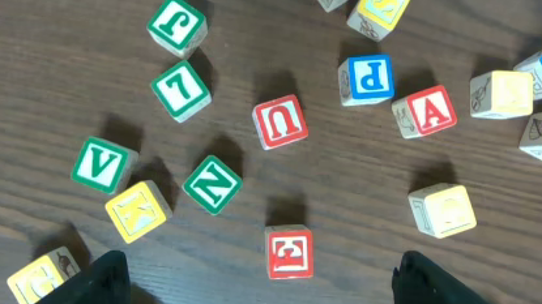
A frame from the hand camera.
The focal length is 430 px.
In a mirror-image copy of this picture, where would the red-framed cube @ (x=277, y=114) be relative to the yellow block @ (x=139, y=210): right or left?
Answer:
left
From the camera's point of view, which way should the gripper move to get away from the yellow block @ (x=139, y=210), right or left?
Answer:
right
